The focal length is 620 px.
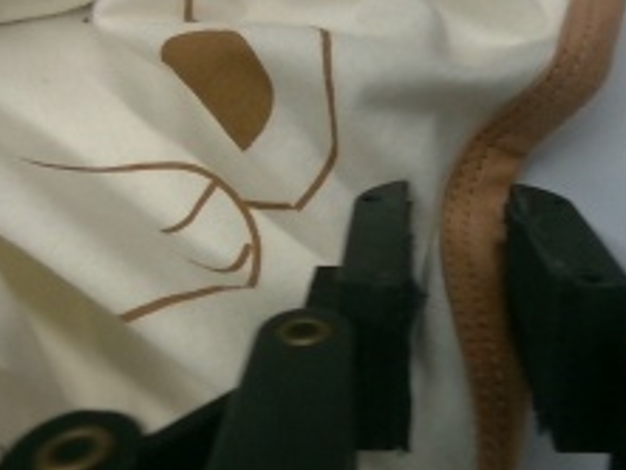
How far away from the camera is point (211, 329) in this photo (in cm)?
10.6

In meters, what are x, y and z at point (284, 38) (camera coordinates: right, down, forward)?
(-0.005, -0.038, 0.117)

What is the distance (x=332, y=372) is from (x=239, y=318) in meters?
0.045

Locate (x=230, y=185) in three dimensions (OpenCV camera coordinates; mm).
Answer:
(-15, -10, 121)

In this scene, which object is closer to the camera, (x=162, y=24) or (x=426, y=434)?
(x=426, y=434)

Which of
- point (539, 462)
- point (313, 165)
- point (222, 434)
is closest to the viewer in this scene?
point (222, 434)

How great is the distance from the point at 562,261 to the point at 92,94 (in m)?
0.108

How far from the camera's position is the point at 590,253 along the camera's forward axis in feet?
0.246

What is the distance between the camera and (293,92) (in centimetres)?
11.7

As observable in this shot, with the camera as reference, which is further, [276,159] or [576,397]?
[276,159]

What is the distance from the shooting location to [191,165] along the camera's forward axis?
0.125m

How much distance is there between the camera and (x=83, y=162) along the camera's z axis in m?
0.132

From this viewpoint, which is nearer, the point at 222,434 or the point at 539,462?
the point at 222,434

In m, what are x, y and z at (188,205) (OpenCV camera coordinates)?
(-0.023, -0.006, 0.121)

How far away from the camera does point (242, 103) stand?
0.124m

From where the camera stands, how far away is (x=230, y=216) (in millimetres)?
118

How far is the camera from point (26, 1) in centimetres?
15.5

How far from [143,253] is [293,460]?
7.1cm

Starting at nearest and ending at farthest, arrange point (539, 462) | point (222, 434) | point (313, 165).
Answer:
point (222, 434)
point (539, 462)
point (313, 165)

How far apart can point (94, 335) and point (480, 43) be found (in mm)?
87

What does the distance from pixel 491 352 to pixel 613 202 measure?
0.047 m

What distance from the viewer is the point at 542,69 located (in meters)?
0.100

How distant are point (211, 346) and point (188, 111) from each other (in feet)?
0.163
